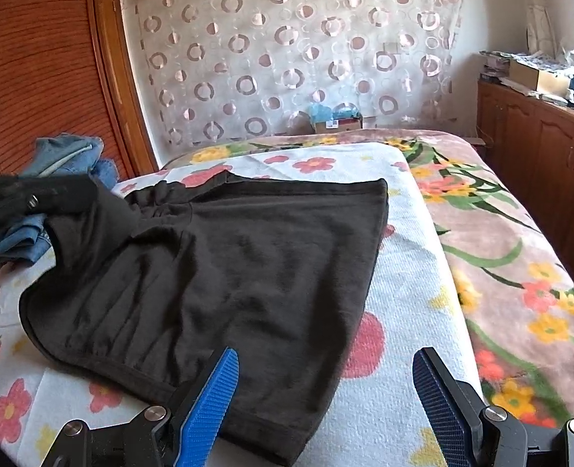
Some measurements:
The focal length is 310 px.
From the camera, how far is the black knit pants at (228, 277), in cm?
Estimated at 23.2 centimetres.
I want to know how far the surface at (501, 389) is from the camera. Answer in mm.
I'd say 324 millimetres.
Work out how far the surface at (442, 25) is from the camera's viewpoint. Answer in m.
It's 1.535 metres away.
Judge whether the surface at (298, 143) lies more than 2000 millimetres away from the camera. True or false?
false
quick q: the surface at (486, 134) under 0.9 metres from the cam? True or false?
false
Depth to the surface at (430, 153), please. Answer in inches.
It's roughly 44.7 inches from the lens.
